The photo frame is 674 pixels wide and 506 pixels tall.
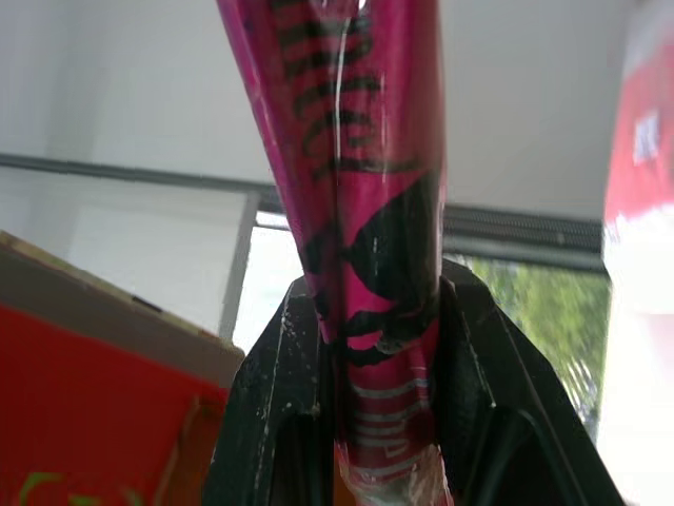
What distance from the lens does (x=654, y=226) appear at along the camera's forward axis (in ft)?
0.873

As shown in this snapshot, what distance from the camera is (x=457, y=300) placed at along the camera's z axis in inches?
2.67

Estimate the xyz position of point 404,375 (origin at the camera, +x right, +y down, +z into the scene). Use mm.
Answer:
(10, 18, 63)

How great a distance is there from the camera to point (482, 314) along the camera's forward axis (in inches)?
2.56

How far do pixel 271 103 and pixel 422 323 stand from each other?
0.121 ft

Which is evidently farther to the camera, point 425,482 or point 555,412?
point 425,482

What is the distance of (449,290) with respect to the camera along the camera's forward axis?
71 mm

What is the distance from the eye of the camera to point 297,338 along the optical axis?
0.065m

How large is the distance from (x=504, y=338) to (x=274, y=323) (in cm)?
3.7

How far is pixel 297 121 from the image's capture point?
5.5 cm

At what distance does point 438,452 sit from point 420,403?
0.66 inches

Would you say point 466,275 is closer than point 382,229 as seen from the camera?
No

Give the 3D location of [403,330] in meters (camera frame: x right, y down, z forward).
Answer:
(0.010, 0.011, 0.059)

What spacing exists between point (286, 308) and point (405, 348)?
0.88 inches

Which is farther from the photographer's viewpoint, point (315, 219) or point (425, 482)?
point (425, 482)

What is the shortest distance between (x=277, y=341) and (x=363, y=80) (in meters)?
0.040

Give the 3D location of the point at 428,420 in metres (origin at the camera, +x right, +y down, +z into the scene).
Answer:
(0.015, 0.028, 0.069)

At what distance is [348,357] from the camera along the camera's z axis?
6.3cm

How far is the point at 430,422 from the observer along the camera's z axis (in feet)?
0.229

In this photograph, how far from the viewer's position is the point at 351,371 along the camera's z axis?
64 millimetres
